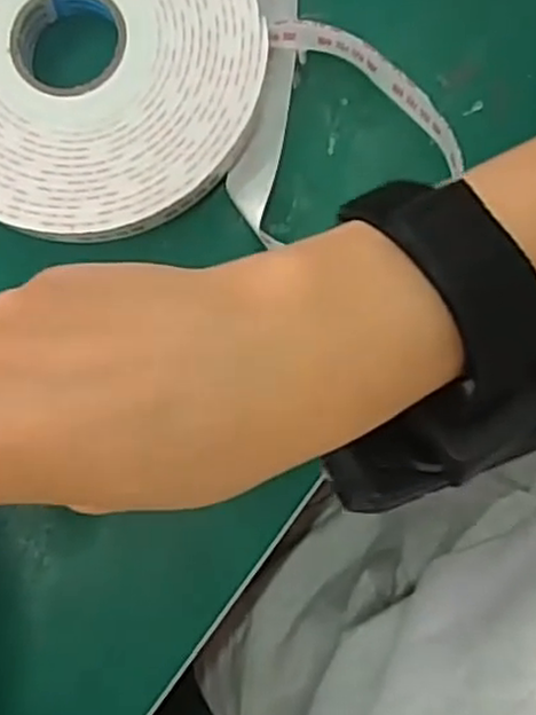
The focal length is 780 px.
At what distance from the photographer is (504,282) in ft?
0.590

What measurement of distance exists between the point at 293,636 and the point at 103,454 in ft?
0.956

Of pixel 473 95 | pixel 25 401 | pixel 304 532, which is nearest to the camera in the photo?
pixel 25 401

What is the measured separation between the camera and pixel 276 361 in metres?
0.174

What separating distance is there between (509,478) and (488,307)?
24.4 cm

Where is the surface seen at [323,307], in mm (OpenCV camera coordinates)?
(12, -12, 176)

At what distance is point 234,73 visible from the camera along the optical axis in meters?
0.278

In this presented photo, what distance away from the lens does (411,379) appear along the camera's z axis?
181mm

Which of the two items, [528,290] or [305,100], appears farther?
[305,100]

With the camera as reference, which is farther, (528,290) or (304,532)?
(304,532)

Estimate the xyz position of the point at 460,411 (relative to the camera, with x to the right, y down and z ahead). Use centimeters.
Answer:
(4.8, 1.3, 19.9)

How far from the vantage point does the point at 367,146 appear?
0.297 metres

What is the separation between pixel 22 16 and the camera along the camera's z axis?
27.9 cm

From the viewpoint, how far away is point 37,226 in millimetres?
278

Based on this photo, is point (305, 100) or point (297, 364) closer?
point (297, 364)

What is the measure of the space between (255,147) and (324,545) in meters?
0.234

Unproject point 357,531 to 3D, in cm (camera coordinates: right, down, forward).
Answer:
(4.7, 9.2, 43.2)

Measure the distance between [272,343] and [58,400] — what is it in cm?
4.8

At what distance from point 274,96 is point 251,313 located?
153mm

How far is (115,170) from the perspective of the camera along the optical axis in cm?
27.8

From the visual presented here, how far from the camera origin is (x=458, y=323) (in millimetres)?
181

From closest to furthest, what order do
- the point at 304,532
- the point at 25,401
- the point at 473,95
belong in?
the point at 25,401
the point at 473,95
the point at 304,532
